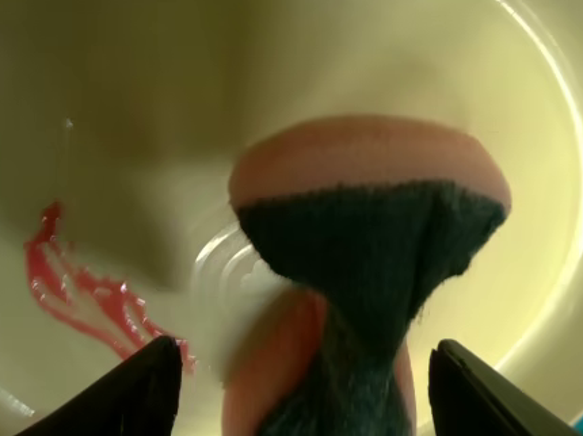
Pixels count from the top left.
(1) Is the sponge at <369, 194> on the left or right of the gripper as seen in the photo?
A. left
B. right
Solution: B. right
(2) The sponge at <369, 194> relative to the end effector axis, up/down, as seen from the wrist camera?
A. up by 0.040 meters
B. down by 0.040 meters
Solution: A. up by 0.040 meters
